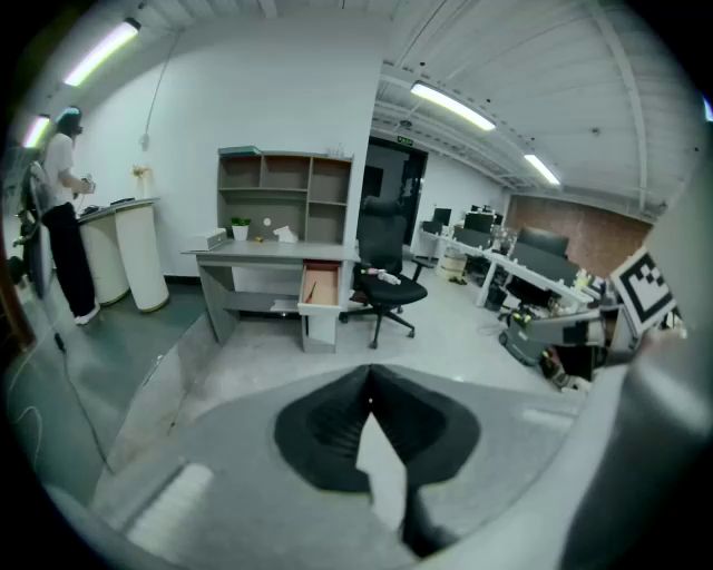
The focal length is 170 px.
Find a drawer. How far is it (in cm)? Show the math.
Pixel: (320, 277)
Opposite edges: (301, 290), (338, 290)
Size in the image = 338 − 301 = 37 px
Real size ≈ 20.6 cm
Depth = focal length × real size ÷ size in the image = 170 × 20.6 ÷ 37 = 94.6 cm
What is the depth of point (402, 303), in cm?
125.6
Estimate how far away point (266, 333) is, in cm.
127.4
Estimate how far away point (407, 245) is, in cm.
456.2
